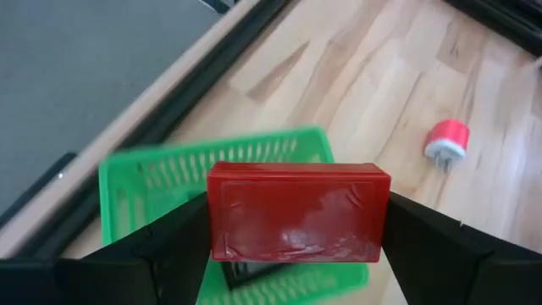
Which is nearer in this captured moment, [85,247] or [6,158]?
[85,247]

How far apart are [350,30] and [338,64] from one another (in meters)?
0.058

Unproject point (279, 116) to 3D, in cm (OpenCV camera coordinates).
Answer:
(0.6, -3.8, 26.9)

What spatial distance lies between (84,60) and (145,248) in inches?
57.61

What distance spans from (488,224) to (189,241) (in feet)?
1.008

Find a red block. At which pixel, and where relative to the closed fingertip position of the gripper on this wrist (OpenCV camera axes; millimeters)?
(298,211), offset (-2, 0, -18)

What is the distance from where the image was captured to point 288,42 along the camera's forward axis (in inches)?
11.99

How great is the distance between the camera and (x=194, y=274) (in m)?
0.083

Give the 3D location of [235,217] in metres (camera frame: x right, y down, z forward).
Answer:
(-0.013, 0.021, 0.092)

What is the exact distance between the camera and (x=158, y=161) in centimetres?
18.3

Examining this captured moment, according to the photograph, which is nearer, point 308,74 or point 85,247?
point 85,247

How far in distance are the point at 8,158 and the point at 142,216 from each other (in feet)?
3.781

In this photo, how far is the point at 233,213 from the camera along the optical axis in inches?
3.62

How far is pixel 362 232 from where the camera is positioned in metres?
0.093

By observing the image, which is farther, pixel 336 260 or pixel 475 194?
pixel 475 194

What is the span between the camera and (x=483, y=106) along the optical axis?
1.070 feet

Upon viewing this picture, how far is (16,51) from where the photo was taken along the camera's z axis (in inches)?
45.31

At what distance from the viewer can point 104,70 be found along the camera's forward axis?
3.955 feet
